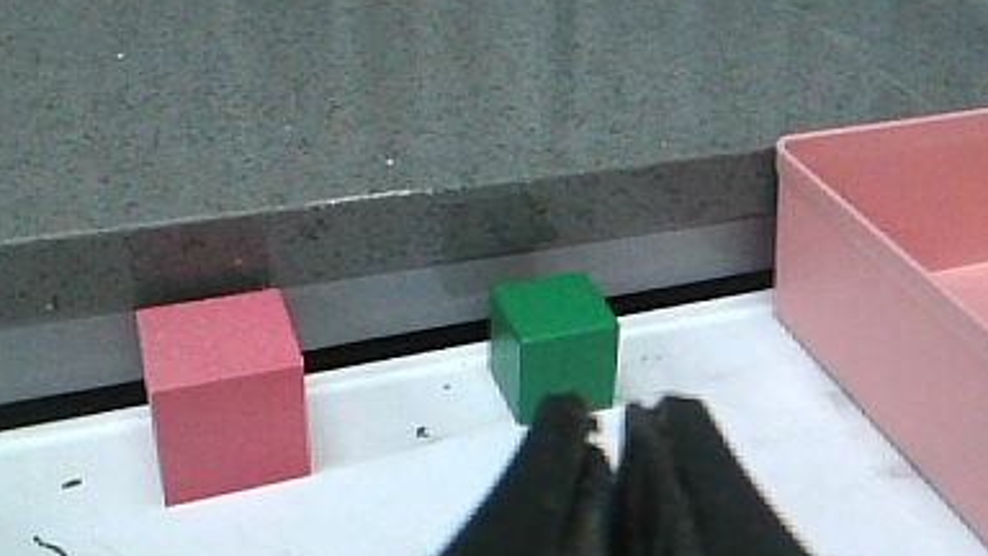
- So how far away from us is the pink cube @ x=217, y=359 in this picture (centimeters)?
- About 51.9 cm.
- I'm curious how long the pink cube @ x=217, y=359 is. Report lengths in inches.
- About 3.2 in.
